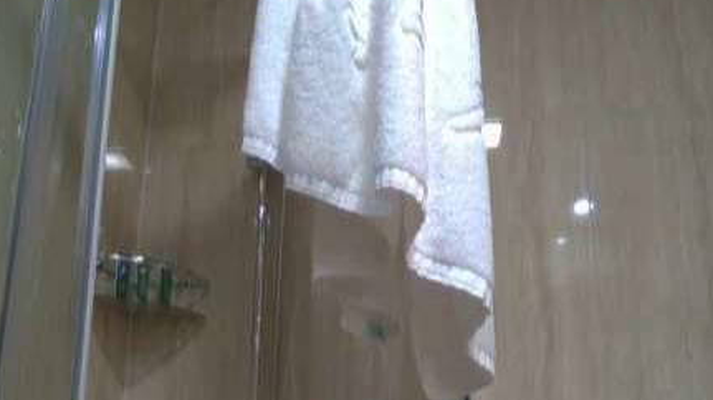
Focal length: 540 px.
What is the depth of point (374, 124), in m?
0.563
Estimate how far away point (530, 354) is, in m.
1.218
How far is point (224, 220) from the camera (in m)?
1.491
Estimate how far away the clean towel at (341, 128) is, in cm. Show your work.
Actual span ≈ 26.6 cm
Edge pixels: (244, 134), (482, 121)
Span in pixels = sqrt((482 - 244)^2 + (134 - 121)^2) = 238 px
Depth = focal length * actual span / span in pixels = 540 * 26.6 / 238 = 60.4 cm
